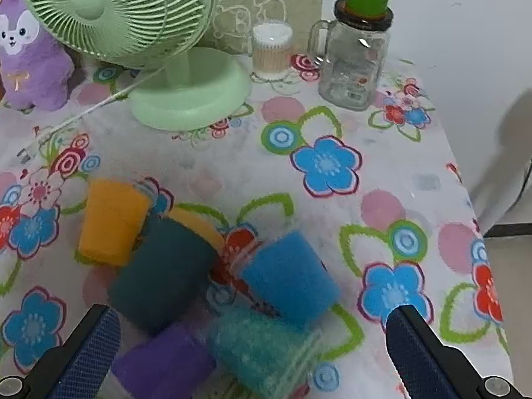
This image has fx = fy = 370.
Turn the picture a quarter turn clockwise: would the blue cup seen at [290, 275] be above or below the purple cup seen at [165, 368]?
below

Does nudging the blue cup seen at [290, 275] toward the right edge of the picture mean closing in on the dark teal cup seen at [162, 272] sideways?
no

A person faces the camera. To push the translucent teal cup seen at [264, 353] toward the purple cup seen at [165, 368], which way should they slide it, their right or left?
right

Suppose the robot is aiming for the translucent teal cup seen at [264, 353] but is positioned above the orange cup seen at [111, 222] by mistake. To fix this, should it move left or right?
right

